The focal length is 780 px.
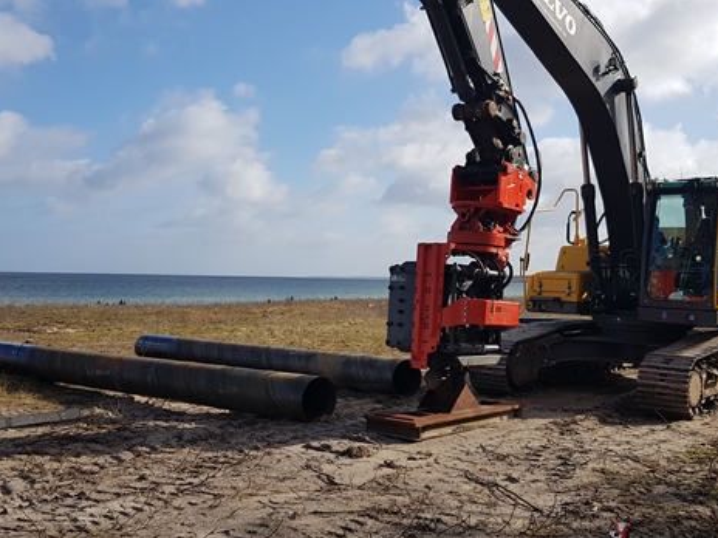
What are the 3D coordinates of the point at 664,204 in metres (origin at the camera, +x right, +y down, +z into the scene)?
(4.36, -0.92, 10.98)

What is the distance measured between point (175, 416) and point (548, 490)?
17.3 ft

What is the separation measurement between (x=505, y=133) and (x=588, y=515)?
14.9 ft

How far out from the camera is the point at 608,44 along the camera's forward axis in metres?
10.9

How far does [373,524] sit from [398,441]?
2776 mm

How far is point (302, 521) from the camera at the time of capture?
564 cm

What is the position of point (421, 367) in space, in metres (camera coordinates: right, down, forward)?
(0.66, 1.04, 8.24)

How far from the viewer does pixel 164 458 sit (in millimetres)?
7613

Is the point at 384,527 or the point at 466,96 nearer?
the point at 384,527

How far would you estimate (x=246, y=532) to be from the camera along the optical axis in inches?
213

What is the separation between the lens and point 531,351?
37.1ft

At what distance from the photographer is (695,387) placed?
9837mm

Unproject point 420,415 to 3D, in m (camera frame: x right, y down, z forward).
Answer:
(0.69, 1.65, 8.78)

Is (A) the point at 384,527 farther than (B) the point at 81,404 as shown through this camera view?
No

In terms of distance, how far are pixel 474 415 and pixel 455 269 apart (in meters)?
1.84

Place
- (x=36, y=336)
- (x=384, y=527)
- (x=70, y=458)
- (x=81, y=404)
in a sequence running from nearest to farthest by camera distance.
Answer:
(x=384, y=527) → (x=70, y=458) → (x=81, y=404) → (x=36, y=336)

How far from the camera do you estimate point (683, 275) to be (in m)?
10.6

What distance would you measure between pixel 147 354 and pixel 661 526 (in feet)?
34.3

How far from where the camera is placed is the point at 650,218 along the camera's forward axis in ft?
36.0

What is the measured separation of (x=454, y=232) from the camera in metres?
8.53

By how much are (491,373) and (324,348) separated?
22.0ft

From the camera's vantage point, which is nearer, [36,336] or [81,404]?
[81,404]

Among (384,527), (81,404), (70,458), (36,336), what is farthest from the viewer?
(36,336)
